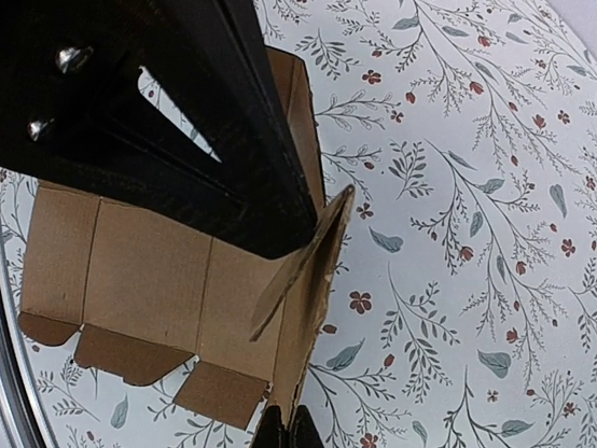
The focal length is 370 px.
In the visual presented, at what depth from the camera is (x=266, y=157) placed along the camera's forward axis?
2.72 inches

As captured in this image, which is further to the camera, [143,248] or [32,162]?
[143,248]

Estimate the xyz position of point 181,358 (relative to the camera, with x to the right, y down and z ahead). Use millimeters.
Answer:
(-83, 96, 241)

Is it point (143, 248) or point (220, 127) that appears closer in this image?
point (220, 127)

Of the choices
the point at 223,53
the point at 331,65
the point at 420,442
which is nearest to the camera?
the point at 223,53

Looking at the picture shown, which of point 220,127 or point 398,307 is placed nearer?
point 220,127

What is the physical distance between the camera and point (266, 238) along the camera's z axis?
0.086 meters

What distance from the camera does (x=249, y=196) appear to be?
3.00 inches

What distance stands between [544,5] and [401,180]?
0.369m

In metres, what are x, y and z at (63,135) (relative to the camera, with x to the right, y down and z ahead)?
(-0.052, -0.020, 0.068)

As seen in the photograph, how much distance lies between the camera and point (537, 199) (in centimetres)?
28.1

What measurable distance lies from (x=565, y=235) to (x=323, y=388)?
24.8 centimetres

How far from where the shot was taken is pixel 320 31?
1.078ft

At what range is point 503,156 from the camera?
0.957ft

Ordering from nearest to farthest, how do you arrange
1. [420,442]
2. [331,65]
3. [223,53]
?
1. [223,53]
2. [420,442]
3. [331,65]

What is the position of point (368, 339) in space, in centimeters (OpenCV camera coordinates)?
(5.0, 8.2, 25.1)

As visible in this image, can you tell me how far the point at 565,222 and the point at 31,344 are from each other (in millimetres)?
483

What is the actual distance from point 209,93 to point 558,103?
0.402 m

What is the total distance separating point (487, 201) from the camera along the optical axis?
280 millimetres

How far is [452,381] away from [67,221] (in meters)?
0.308

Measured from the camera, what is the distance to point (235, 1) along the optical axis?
6.1cm

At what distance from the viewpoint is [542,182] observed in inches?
11.24

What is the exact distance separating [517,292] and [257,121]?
0.913 ft
